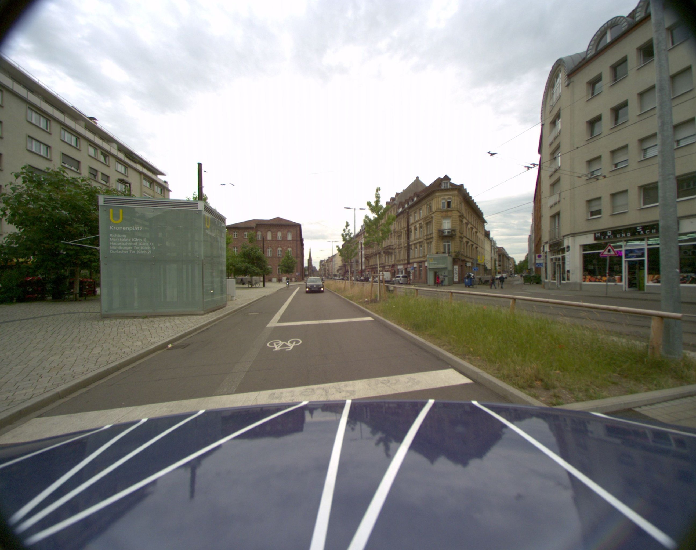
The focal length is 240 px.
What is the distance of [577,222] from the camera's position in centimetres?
1897

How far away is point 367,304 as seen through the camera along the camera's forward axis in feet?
40.8

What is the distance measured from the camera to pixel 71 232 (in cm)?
1308

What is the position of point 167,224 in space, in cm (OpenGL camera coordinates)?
(-674, 196, -905)

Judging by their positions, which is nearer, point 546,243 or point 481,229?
point 546,243

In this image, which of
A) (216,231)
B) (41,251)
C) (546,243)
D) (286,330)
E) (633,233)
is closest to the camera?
(286,330)

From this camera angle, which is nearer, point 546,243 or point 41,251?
point 41,251

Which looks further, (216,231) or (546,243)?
(546,243)

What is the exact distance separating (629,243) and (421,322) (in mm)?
20015

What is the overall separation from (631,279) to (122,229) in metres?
30.0

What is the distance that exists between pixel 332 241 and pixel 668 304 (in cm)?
4790

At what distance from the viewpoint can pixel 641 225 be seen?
15398mm

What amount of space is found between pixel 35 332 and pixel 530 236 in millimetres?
92619

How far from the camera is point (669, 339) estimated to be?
3277 millimetres

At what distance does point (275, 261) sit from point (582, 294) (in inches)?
2559

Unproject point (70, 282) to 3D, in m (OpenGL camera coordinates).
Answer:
(-21.35, -0.33, -18.73)

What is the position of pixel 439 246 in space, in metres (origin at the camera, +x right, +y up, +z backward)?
(14.74, 5.07, -39.86)

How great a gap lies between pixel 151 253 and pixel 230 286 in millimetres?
6496

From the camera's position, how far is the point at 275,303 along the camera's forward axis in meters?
15.2

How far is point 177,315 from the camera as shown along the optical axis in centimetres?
910

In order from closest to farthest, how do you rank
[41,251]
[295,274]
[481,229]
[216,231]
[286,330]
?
[286,330]
[216,231]
[41,251]
[481,229]
[295,274]

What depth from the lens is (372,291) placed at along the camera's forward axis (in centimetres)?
1528

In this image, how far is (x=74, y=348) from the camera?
5.85 meters
